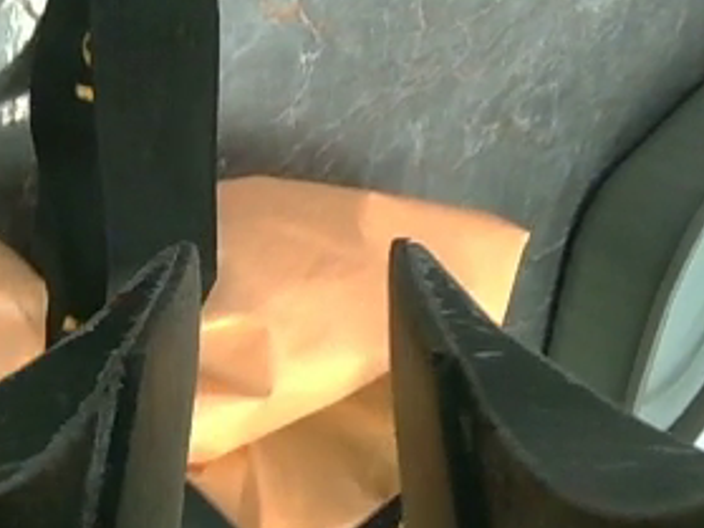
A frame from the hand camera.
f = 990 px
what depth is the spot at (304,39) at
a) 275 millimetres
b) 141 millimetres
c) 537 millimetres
a
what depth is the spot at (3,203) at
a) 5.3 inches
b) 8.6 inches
b
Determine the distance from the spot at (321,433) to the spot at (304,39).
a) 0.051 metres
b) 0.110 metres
b
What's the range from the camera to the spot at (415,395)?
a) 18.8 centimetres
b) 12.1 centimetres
b
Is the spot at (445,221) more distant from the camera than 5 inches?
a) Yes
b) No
a
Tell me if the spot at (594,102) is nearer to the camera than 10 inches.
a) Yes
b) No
b
